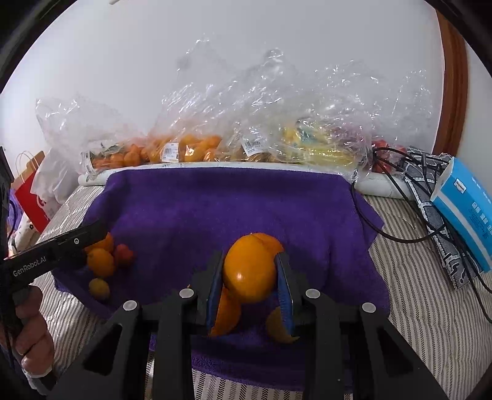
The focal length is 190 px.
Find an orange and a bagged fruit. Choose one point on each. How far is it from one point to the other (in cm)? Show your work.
Orange: pixel (249, 270), depth ≈ 9.7 cm
Bagged fruit: pixel (184, 150), depth ≈ 30.6 cm
Difference across the image ≈ 17.6 cm
Depth difference = 30.6 − 9.7 = 20.9 cm
Straight-line distance = √(difference across the image² + depth difference²) = √(17.6² + 20.9²) = 27.3 cm
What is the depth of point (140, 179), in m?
0.260
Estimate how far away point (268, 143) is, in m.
0.253
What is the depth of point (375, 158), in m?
0.217
